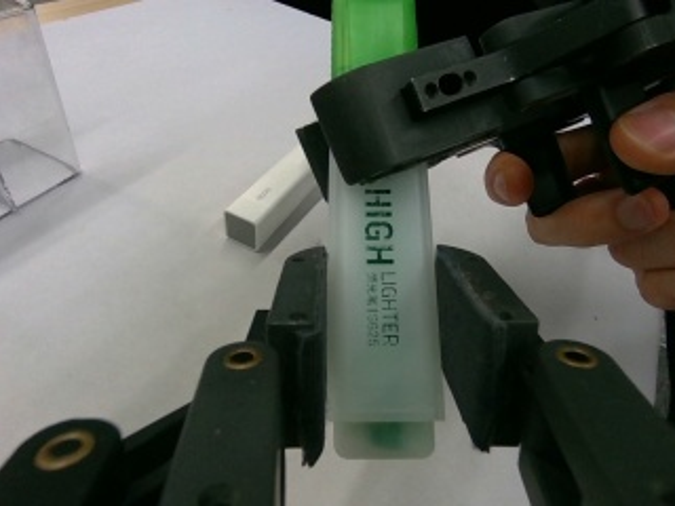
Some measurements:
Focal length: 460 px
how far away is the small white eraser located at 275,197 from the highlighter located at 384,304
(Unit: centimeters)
~15.2 cm
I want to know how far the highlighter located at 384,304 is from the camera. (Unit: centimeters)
~8.7 cm
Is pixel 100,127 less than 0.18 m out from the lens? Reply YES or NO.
NO
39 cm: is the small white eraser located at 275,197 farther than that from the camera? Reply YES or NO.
NO
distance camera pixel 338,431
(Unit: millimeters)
~86 mm
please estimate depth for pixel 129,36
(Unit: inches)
~15.4 in
